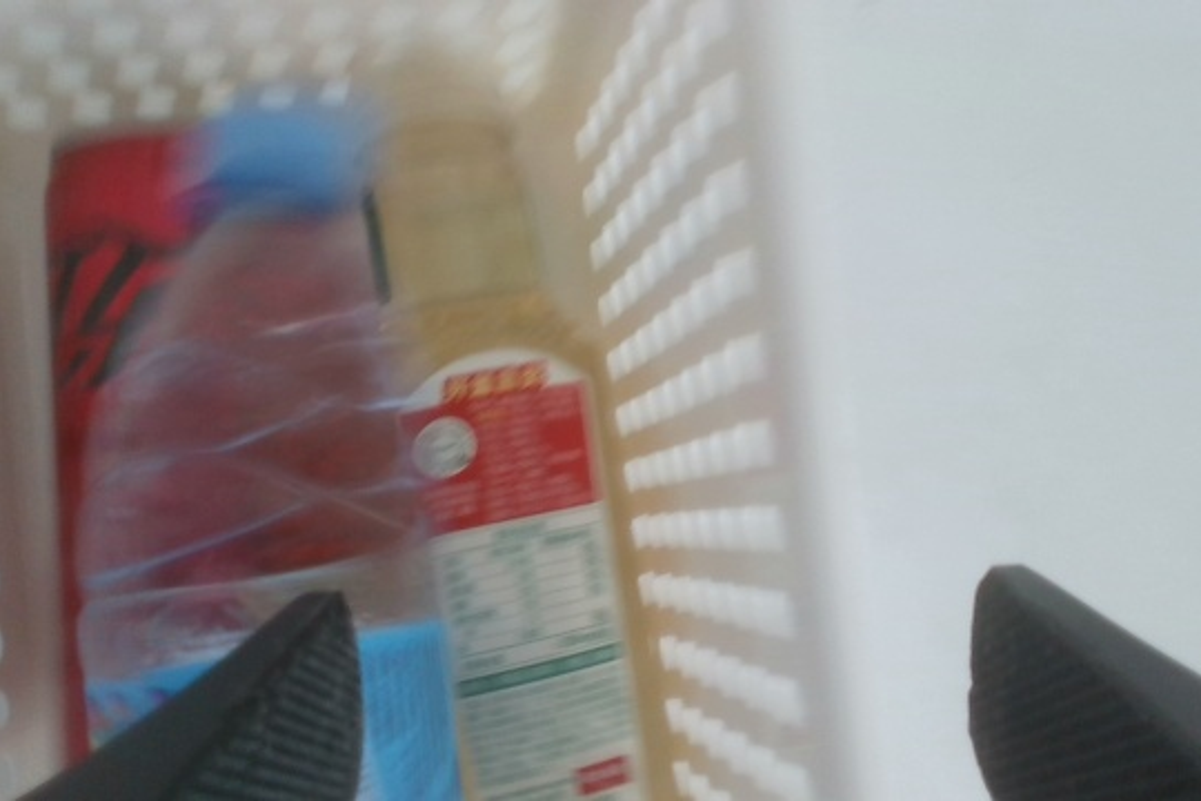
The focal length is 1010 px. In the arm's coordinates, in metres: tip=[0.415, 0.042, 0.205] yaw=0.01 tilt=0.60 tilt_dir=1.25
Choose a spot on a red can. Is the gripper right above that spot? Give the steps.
Red can: pixel (107, 245)
Where the gripper would land: (560, 636)
Offset right in the picture ≈ -0.099 m
Offset up in the picture ≈ 0.088 m
Picture right, in the arm's axes = (cos(yaw), sin(yaw)) = (cos(0.01), sin(0.01)) = (1.000, 0.010)
Picture up, in the arm's axes = (-sin(yaw), cos(yaw)) = (-0.010, 1.000)
Move = offset right · picture right + offset up · picture up = -0.099 · (1.000, 0.010) + 0.088 · (-0.010, 1.000) = (-0.100, 0.087) m
Goal = tip + move = (0.415, 0.042) + (-0.100, 0.087) = (0.315, 0.129) m
Length of the move = √((-0.100)² + 0.087²) = 0.133 m
Lined up (within 0.02 m)? 0.133 ≥ 0.02, so no
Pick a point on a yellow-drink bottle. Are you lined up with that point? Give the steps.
Yellow-drink bottle: pixel (492, 446)
Where the gripper would land: (560, 636)
Offset right in the picture ≈ -0.015 m
Offset up in the picture ≈ 0.042 m
Picture right, in the arm's axes = (cos(yaw), sin(yaw)) = (cos(0.01), sin(0.01)) = (1.000, 0.010)
Picture up, in the arm's axes = (-sin(yaw), cos(yaw)) = (-0.010, 1.000)
Move = offset right · picture right + offset up · picture up = -0.015 · (1.000, 0.010) + 0.042 · (-0.010, 1.000) = (-0.015, 0.042) m
Goal = tip + move = (0.415, 0.042) + (-0.015, 0.042) = (0.400, 0.084) m
Length of the move = √((-0.015)² + 0.042²) = 0.045 m
Lined up (within 0.02 m)? 0.045 ≥ 0.02, so no
